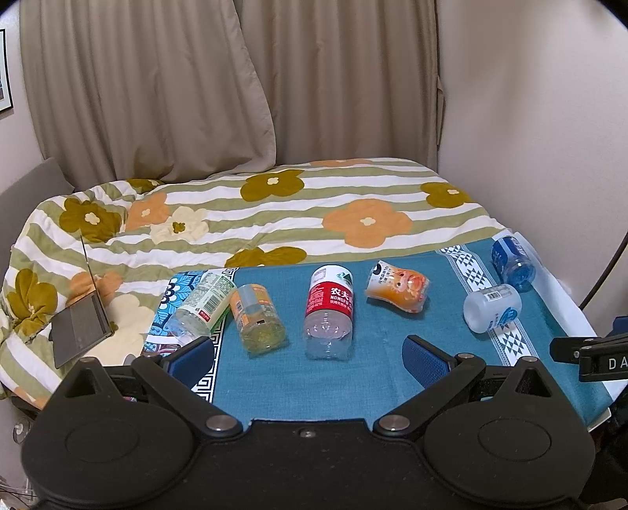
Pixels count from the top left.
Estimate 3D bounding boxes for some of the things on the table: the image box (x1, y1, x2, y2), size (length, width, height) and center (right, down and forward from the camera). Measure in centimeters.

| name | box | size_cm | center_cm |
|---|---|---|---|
| clear bottle with blue label | [463, 284, 522, 333] | [8.5, 4.8, 6.0] | [25.6, 8.1, 35.6] |
| clear bottle with red label | [303, 265, 353, 361] | [11.3, 5.8, 6.0] | [2.3, 7.7, 38.4] |
| bottle with orange label | [230, 284, 286, 355] | [7.4, 5.5, 5.8] | [-7.6, 8.9, 37.9] |
| bottle with green label | [169, 270, 236, 337] | [11.6, 7.7, 6.2] | [-16.1, 8.5, 39.1] |
| orange snack package | [365, 260, 429, 313] | [8.2, 4.1, 5.7] | [11.8, 5.6, 40.4] |

